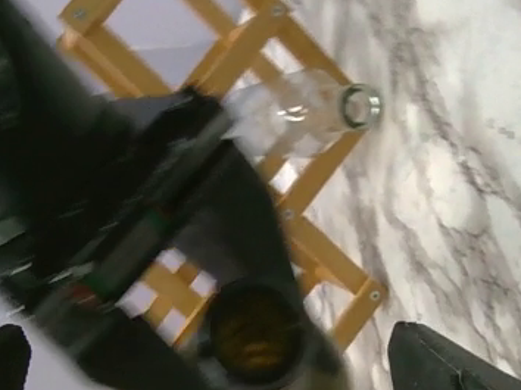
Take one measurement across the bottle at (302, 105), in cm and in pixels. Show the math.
True span ≈ 6.9 cm
Opposite edges: (293, 72), (317, 155)
Span in the image = √((317 - 293)² + (155 - 72)²) = 86 px
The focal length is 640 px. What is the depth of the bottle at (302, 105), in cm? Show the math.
Depth = focal length · true span / span in the image = 640 · 6.9 / 86 = 51.3 cm
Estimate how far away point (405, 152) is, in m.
0.48
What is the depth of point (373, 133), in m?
0.53
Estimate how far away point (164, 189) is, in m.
0.17
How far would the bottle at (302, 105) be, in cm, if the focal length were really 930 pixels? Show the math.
Depth = focal length · true span / span in the image = 930 · 6.9 / 86 = 74.6 cm
